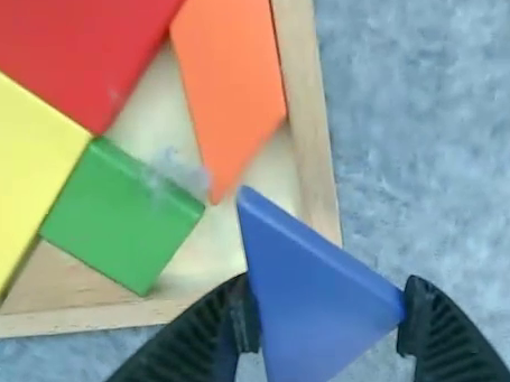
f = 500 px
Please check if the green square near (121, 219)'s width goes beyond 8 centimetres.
no
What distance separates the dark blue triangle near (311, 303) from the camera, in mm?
113 millimetres
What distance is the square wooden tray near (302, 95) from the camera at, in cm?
13.1 centimetres
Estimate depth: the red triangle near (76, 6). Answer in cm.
12.3 centimetres
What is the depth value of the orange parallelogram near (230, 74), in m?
0.128 metres
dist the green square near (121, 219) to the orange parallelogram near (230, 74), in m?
0.053 metres
